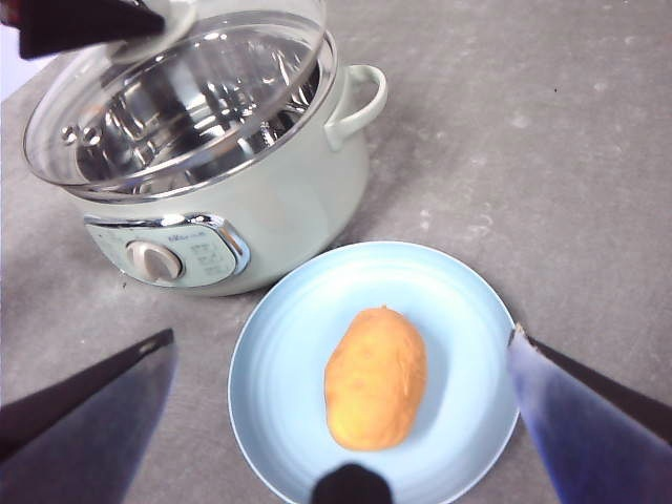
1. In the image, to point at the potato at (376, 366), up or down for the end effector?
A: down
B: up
A: down
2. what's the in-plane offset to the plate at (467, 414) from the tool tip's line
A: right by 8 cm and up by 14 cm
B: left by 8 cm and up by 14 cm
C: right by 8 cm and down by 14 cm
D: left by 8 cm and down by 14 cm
C: right by 8 cm and down by 14 cm
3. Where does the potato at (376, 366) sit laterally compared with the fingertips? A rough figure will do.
Right by 2 cm.
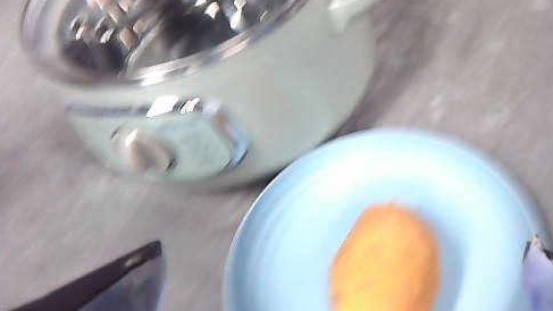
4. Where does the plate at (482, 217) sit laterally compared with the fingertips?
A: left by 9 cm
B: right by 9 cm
B: right by 9 cm
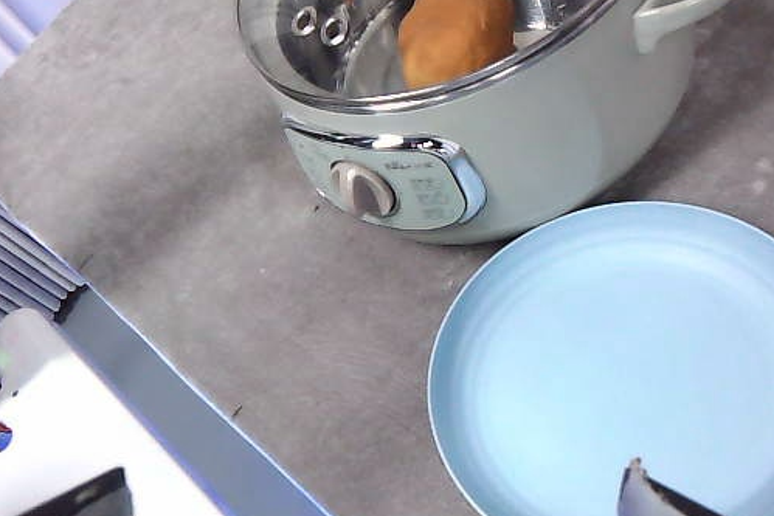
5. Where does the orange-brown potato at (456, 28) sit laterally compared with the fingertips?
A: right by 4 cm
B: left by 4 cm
A: right by 4 cm
